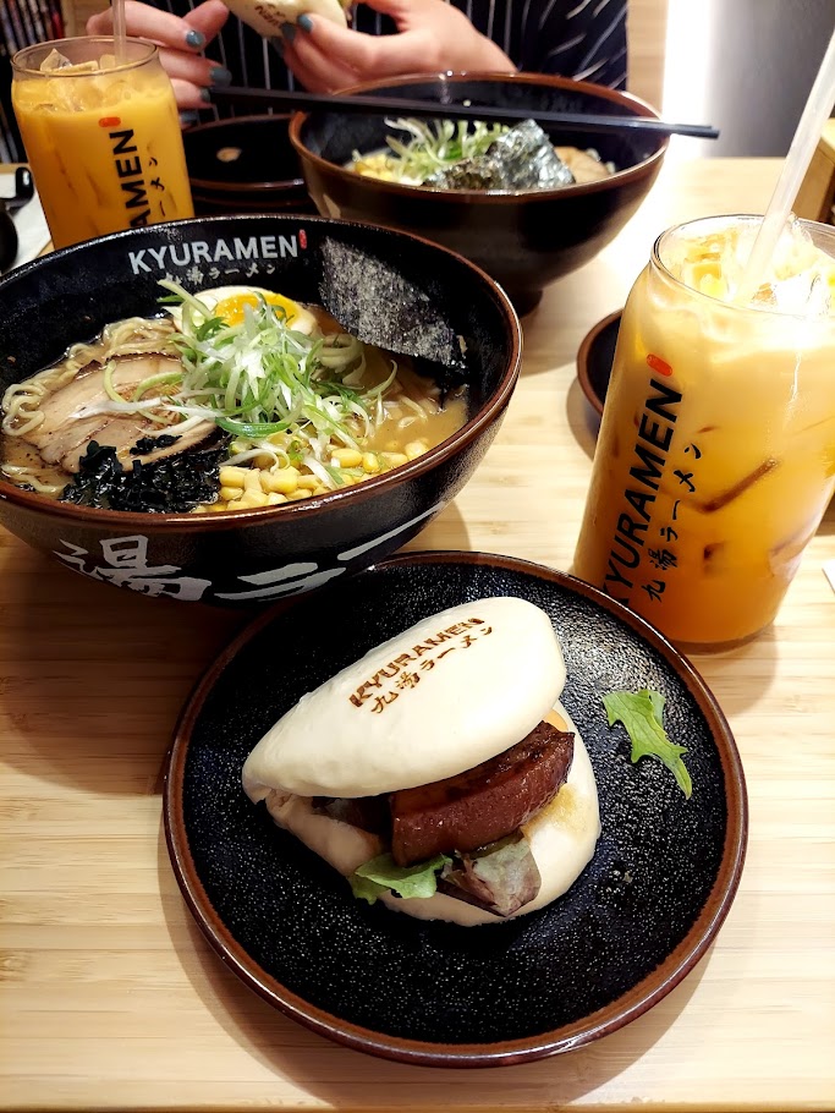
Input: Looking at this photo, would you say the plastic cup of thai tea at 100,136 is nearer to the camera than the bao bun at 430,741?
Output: no
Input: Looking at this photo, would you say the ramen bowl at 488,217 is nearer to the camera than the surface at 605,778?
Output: no
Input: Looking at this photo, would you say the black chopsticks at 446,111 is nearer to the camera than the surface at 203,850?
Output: no
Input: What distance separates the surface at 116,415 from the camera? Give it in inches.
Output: 17.7 in from the camera.
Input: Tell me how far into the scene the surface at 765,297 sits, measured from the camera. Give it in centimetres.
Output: Roughly 35.4 cm from the viewpoint.
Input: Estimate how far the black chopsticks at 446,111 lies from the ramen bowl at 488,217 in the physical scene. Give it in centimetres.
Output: My estimate is 7.9 cm.
